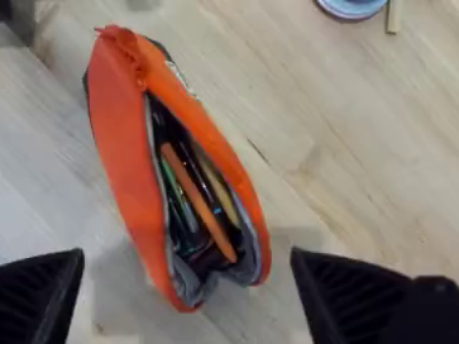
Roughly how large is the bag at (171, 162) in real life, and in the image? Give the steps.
Actual span ≈ 21.0 cm
Endpoints: (116, 25), (217, 275)
Span in the image = √((217 − 116)² + (275 − 25)²) = 270 px
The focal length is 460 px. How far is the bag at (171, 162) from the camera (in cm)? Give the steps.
Distance = focal length × actual span ÷ span in the image = 460 × 21.0 ÷ 270 = 35.8 cm
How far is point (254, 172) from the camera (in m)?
0.416
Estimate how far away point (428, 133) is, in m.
0.426
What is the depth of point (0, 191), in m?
0.403
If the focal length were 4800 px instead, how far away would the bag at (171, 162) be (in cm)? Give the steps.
Distance = focal length × actual span ÷ span in the image = 4800 × 21.0 ÷ 270 = 373.3 cm
